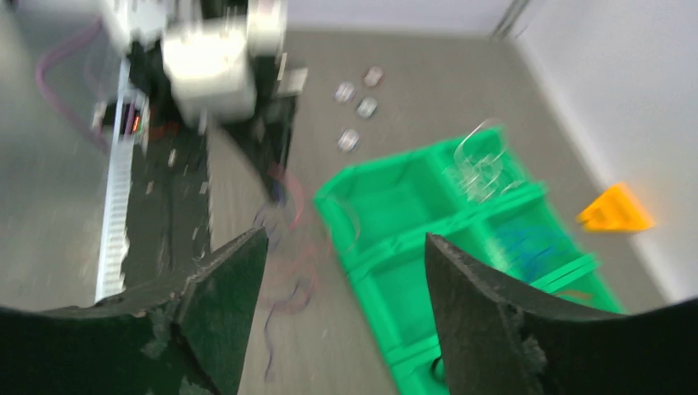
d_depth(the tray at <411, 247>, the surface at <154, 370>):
0.37 m
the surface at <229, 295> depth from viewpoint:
0.11 m
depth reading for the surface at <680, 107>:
0.58 m
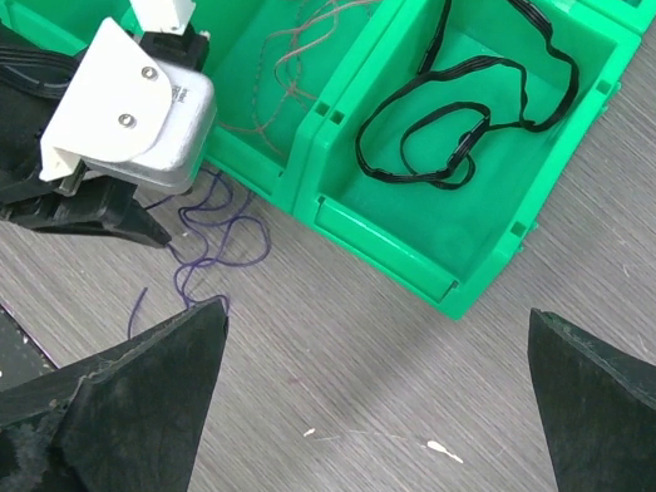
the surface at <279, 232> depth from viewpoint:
0.38 m
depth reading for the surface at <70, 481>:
0.08 m
